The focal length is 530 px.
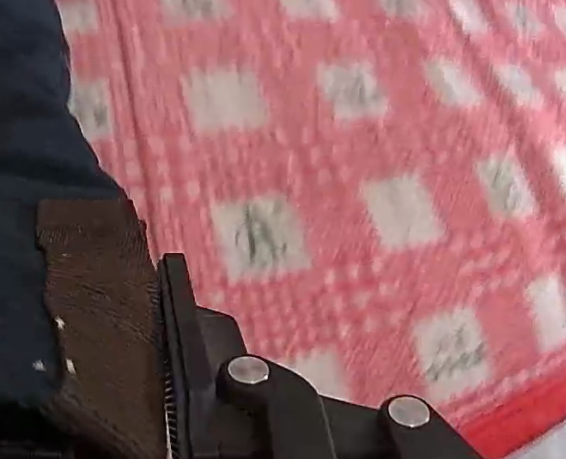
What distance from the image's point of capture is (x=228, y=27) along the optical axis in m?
0.30

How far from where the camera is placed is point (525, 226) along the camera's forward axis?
292mm

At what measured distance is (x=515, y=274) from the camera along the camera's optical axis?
27.5 centimetres

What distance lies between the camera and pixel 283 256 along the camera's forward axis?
0.24 meters

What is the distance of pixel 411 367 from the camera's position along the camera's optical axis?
0.763ft

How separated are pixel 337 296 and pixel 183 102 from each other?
0.12 m

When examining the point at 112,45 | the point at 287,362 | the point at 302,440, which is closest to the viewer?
the point at 302,440

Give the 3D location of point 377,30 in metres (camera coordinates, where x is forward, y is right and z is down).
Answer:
(0.334, 0.069, -0.129)

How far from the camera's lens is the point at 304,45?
30.6 cm

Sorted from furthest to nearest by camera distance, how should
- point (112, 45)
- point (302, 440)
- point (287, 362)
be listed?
point (112, 45) → point (287, 362) → point (302, 440)

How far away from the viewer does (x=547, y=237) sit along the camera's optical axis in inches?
11.63

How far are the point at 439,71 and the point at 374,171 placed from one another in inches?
4.29

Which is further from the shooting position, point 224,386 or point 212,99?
point 212,99

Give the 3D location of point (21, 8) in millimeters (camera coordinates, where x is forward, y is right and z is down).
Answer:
(216, -124, -107)

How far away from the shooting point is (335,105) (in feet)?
0.95

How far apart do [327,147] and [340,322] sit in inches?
3.64

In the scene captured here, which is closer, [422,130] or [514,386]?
[514,386]

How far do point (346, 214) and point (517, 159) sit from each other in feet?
0.46

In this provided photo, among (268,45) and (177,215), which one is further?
(268,45)

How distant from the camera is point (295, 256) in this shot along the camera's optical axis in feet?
0.79

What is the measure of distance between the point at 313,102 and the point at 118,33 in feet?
0.38

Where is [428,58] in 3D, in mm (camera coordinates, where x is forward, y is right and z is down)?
(336, 103, -109)

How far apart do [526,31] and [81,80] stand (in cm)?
37.4
